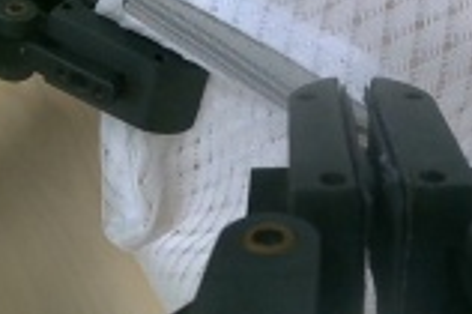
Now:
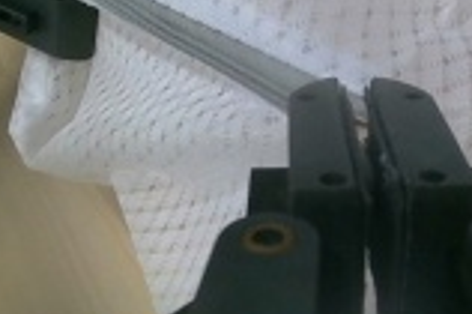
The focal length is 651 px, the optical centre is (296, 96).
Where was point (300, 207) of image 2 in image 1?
on the gripper
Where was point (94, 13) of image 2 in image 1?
[202, 78]
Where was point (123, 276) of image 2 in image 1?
out of view
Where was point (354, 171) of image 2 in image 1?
on the gripper
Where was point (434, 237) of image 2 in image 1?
on the gripper
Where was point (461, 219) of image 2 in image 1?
on the gripper
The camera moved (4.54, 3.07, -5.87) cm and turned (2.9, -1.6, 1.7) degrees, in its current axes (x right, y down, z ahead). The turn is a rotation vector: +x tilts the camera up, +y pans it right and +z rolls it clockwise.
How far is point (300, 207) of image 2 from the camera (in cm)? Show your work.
Same point in image 1: it moves with the camera, so can't triangulate
Depth ≈ 7.9 cm
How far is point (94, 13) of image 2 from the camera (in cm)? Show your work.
Same point in image 1: (202, 78)
Lens distortion: small
Without the rotation = (202, 78) rotated by (-2.9, 1.6, -1.7) degrees = (220, 113)
Shift in x = 220 − 94 = 126 px
Pixels from centre = 220 − 296 = -76 px
Depth = (focal length × move right − pixels from centre × move ahead) / shift = (651 × 4.54 − (-76) × (-5.87)) / 126 = (2955.54 − 446.12) / 126 = 2509.42 / 126 = 19.9 cm
